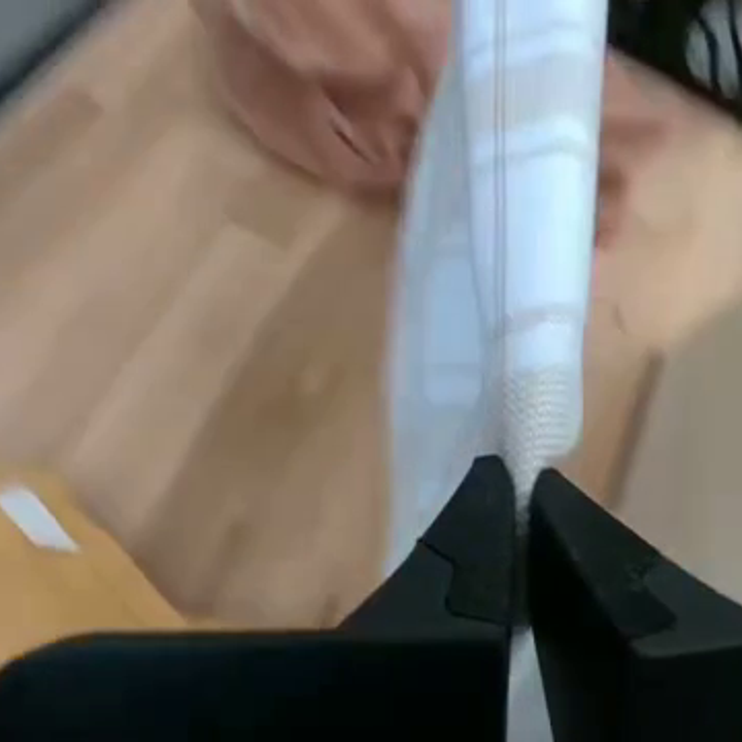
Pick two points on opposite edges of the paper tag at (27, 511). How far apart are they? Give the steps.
Actual size ≈ 3.8 cm
Endpoints: (8, 489), (61, 552)
Size in the image = √((61 - 8)² + (552 - 489)²) = 82 px
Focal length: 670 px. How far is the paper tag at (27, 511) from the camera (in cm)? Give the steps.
Distance = focal length × actual size / size in the image = 670 × 3.8 / 82 = 31.0 cm
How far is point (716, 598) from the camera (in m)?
0.065
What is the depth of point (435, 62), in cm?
44.4
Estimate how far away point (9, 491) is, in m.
0.299
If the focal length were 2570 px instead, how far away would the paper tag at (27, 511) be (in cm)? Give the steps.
Distance = focal length × actual size / size in the image = 2570 × 3.8 / 82 = 119.1 cm
